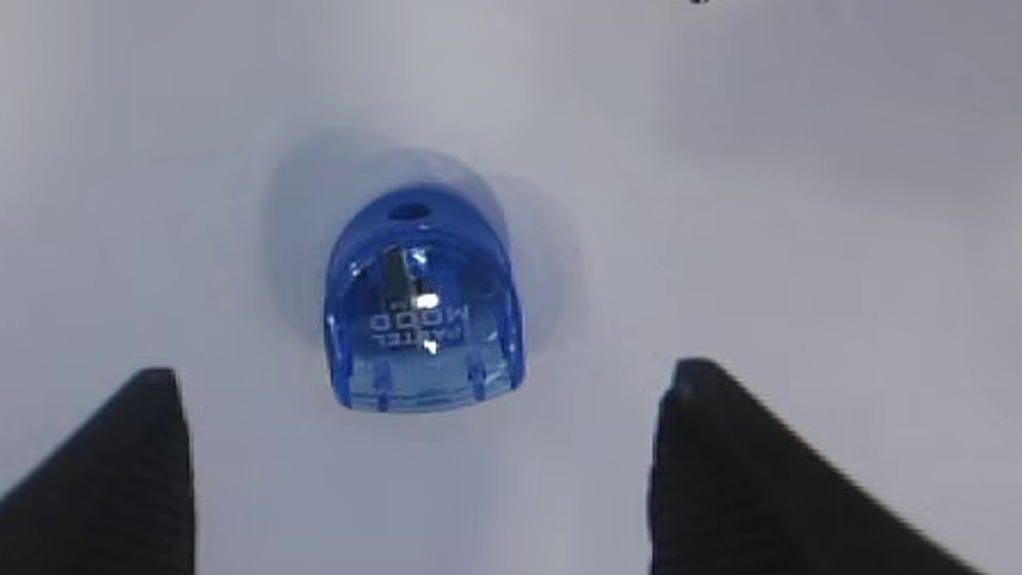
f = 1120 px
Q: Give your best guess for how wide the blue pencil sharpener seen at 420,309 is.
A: 3.4 centimeters
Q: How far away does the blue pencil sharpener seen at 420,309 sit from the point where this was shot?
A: 19.8 centimeters
